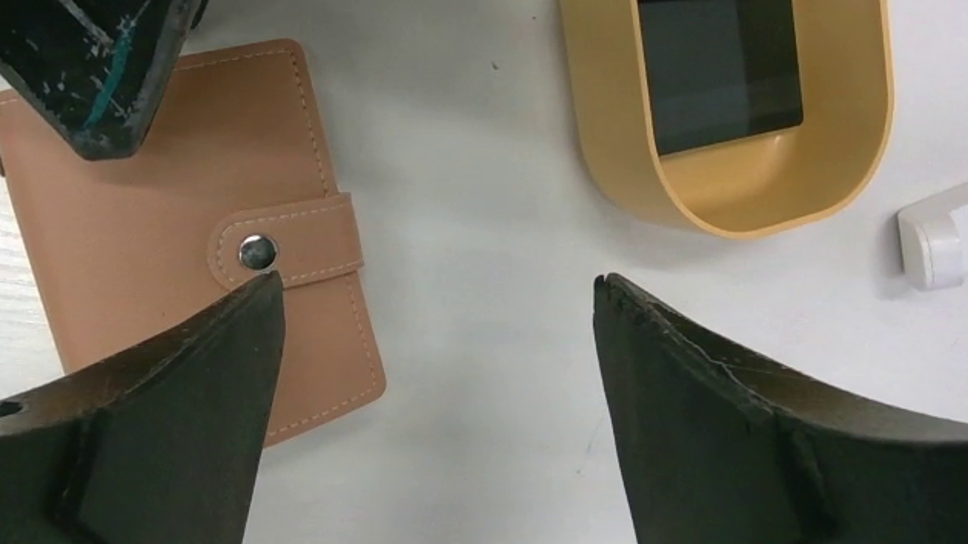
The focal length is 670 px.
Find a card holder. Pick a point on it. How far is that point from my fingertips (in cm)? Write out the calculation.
Where the fingertips would meet: at (436, 286), depth ~ 15.0 cm
Card holder: at (155, 228), depth ~ 16.5 cm
Ahead = object depth - fingertip depth = 16.5 - 15.0 = 1.5 cm
Right of the fingertips ~ -7.0 cm
Down from the fingertips ~ -1.3 cm
Straight-line distance = sqrt(ahead**2 + right**2 + down**2) = sqrt(1.5**2 + (-7.0)**2 + (-1.3)**2) = 7.3 cm
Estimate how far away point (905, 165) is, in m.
0.284
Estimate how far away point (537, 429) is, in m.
0.228
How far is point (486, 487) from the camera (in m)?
0.223
